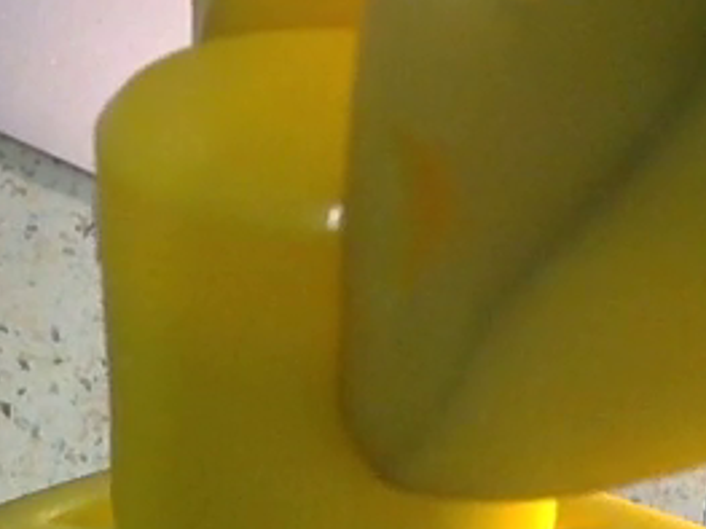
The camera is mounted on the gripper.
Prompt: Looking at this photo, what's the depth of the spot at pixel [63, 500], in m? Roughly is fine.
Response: 0.08 meters

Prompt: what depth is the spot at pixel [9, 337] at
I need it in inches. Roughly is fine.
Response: 8 inches

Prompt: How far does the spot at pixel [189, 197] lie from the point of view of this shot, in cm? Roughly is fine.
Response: 4 centimeters

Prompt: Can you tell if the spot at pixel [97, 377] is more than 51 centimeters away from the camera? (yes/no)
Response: no

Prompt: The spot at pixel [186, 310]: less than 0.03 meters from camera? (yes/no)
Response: no

